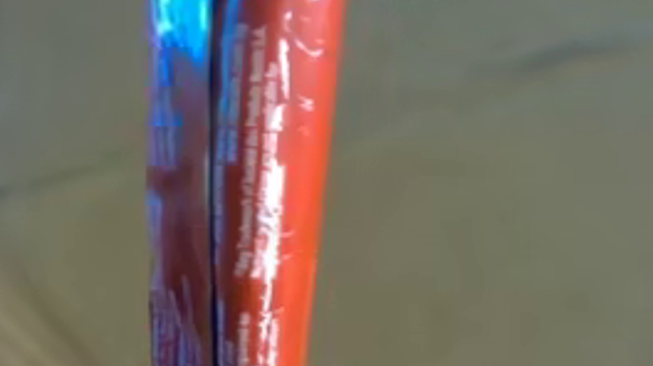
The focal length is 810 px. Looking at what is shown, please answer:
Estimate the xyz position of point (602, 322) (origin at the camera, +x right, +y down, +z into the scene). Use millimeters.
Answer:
(89, 46, 267)

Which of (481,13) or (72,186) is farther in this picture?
(72,186)

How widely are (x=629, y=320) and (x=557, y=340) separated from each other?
0.02 m

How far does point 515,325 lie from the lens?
0.890 ft

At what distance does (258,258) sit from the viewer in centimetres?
8.3

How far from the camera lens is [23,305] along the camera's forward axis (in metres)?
0.25

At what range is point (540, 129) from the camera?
0.22m

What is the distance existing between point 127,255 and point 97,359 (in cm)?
4.6

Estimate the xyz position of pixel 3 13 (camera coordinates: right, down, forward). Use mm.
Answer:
(-89, -46, 217)

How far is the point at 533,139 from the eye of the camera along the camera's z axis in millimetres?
226

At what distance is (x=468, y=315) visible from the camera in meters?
0.27

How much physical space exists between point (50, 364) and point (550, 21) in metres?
0.19

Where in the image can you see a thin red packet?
(243, 181)

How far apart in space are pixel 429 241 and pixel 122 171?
0.321ft

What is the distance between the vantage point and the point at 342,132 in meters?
0.23

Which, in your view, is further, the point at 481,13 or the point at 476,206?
the point at 476,206

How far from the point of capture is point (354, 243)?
256 millimetres

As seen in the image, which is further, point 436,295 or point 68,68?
point 436,295
